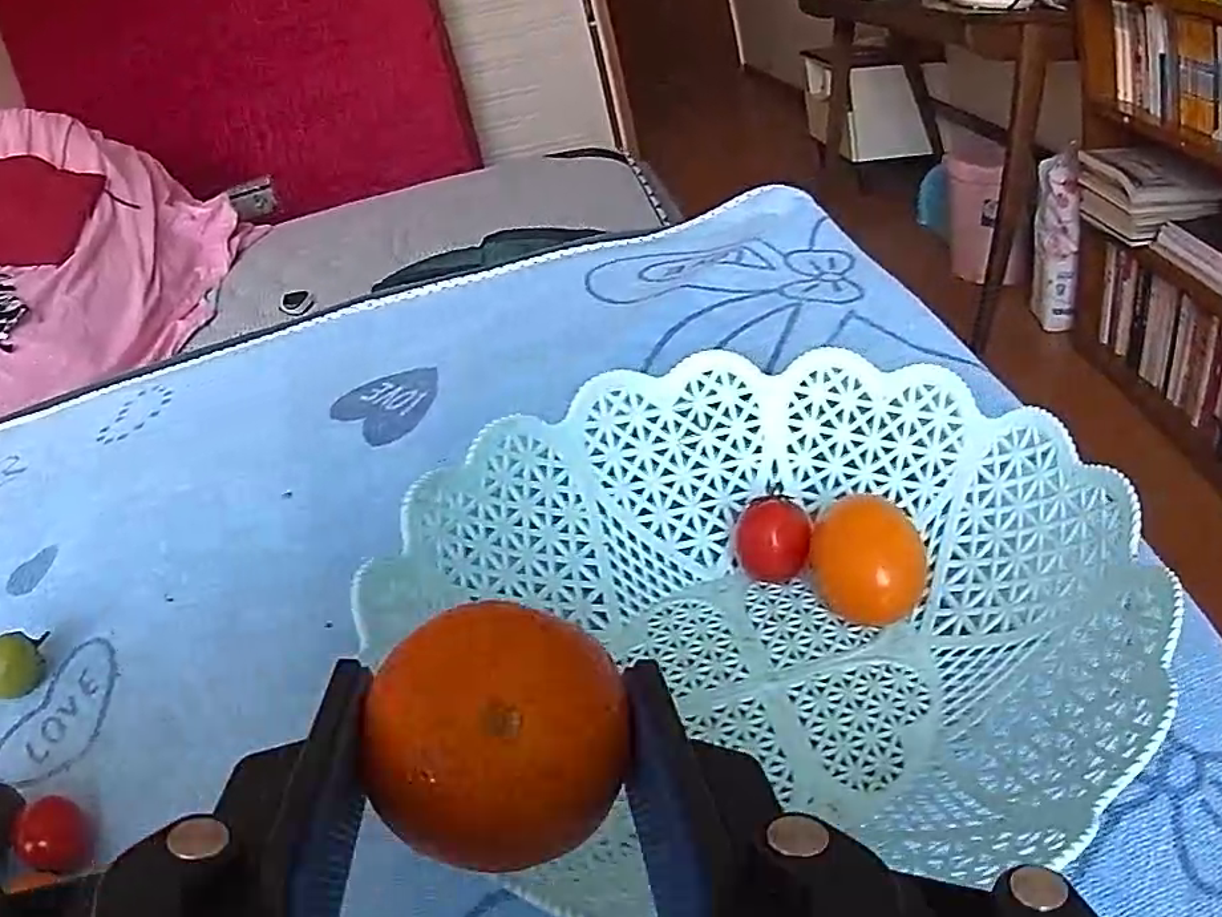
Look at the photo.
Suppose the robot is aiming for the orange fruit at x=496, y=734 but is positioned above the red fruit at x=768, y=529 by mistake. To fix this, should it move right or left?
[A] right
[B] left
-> B
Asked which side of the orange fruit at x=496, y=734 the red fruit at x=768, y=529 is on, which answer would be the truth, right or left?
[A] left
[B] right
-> B
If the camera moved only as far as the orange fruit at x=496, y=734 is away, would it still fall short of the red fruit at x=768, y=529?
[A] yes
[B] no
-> A
